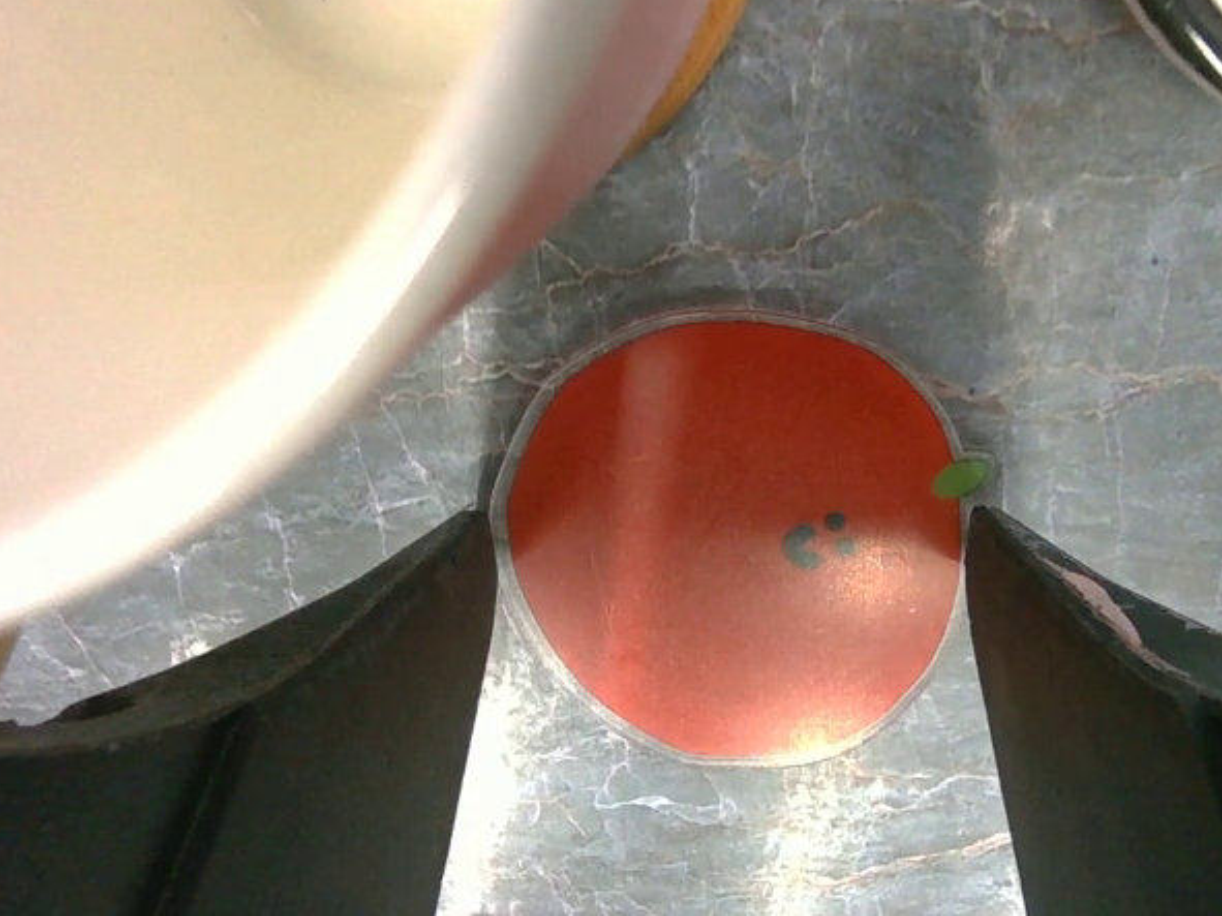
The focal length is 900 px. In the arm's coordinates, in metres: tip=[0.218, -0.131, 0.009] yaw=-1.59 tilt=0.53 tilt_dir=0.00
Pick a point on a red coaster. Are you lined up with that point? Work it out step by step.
Red coaster: at (730, 532)
Where the gripper would land: (730, 532)
Gap right in the image ≈ 0.000 m
Gap up in the image ≈ 0.000 m
Image right, in the arm's axes = (cos(yaw), sin(yaw)) = (cos(-1.59), sin(-1.59)) = (-0.019, -1.000)
Image up, in the arm's axes = (-sin(yaw), cos(yaw)) = (1.000, -0.019)
Move = gap right × image right + gap up × image up = 0.000 × (-0.019, -1.000) + 0.000 × (1.000, -0.019) = (0.000, 0.000) m
Goal = tip + move = (0.218, -0.131) + (0.000, 0.000) = (0.218, -0.131) m
Distance to move = √(0.000² + 0.000²) = 0.000 m
Lined up (within 0.02 m)? 0.000 < 0.02, so yes
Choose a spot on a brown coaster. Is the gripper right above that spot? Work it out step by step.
Brown coaster: at (693, 67)
Where the gripper would land: (730, 532)
Gap right in the image ≈ -0.004 m
Gap up in the image ≈ 0.072 m
Image right, in the arm's axes = (cos(yaw), sin(yaw)) = (cos(-1.59), sin(-1.59)) = (-0.019, -1.000)
Image up, in the arm's axes = (-sin(yaw), cos(yaw)) = (1.000, -0.019)
Move = gap right × image right + gap up × image up = -0.004 × (-0.019, -1.000) + 0.072 × (1.000, -0.019) = (0.072, 0.003) m
Goal = tip + move = (0.218, -0.131) + (0.072, 0.003) = (0.290, -0.128) m
Distance to move = √(0.072² + 0.003²) = 0.072 m
Lined up (within 0.02 m)? 0.072 ≥ 0.02, so no
